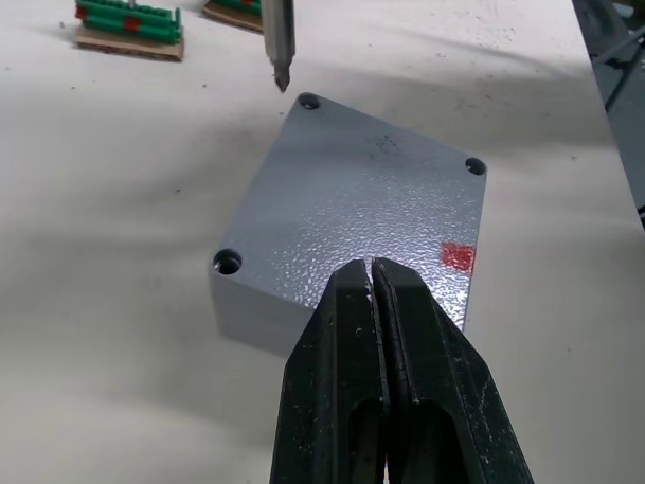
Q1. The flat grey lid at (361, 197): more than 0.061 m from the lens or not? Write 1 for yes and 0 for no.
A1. 1

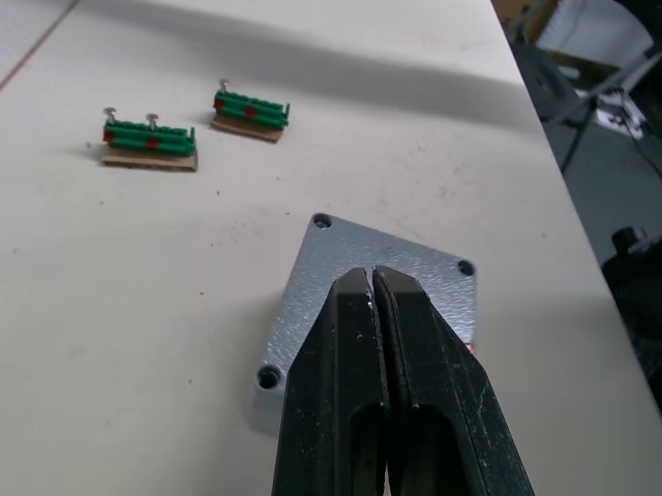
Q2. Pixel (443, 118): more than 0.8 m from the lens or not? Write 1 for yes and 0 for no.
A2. 0

